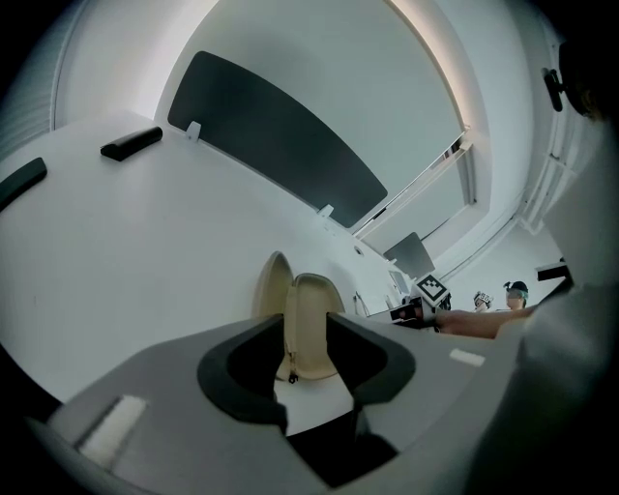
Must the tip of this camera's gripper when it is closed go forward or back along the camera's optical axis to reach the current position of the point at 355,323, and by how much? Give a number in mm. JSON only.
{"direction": "back", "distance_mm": 33}

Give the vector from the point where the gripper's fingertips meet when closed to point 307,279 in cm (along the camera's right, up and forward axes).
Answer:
(-0.9, -0.5, 13.2)

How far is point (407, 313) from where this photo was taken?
234 millimetres

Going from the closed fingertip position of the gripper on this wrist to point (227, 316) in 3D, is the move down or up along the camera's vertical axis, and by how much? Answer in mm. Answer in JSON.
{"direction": "down", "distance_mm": 36}

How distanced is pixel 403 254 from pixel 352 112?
2.786 ft

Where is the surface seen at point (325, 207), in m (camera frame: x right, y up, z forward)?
(0.070, 0.147, 0.554)

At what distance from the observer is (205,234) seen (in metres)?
0.204

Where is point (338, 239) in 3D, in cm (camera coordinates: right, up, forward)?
(11.6, 2.2, 54.4)

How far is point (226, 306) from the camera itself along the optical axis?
16.5cm

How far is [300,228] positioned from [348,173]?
26.5cm

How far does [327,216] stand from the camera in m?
0.580

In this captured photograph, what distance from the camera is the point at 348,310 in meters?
0.325

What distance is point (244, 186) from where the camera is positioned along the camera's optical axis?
0.356 m

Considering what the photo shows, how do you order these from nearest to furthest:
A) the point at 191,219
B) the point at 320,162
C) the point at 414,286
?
1. the point at 191,219
2. the point at 414,286
3. the point at 320,162

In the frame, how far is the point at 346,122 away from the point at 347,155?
233 mm

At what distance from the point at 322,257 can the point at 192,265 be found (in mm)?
298

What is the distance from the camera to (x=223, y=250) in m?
0.211

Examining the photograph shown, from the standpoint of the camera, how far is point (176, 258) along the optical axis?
15.3 centimetres

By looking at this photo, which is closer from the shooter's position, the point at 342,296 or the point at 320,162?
the point at 342,296

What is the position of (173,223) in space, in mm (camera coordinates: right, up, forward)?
(-201, 32, 173)

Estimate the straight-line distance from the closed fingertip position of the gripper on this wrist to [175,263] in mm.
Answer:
183

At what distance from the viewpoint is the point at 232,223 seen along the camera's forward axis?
256 mm

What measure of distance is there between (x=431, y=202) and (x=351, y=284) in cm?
108.4

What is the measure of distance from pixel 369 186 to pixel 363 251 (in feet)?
0.983

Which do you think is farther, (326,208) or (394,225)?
(394,225)

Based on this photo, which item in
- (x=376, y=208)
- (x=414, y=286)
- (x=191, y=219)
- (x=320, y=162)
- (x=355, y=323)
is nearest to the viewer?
(x=355, y=323)

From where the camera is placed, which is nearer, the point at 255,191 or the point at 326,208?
the point at 255,191
